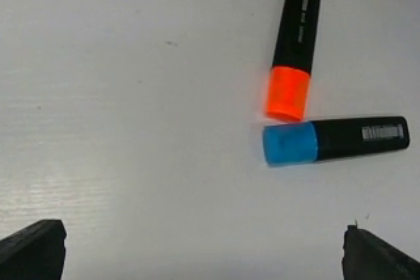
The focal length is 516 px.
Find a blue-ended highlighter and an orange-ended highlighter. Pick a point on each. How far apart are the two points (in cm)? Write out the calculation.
Blue-ended highlighter: pixel (335, 139), depth ≈ 33.8 cm
Orange-ended highlighter: pixel (293, 44), depth ≈ 34.1 cm
Difference across the image ≈ 6.8 cm
Depth difference = 34.1 - 33.8 = 0.3 cm
Total distance = √(difference across the image² + depth difference²) = √(6.8² + 0.3²) = 6.8 cm
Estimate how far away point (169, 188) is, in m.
0.33
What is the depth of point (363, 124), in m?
0.35
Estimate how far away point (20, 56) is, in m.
0.32
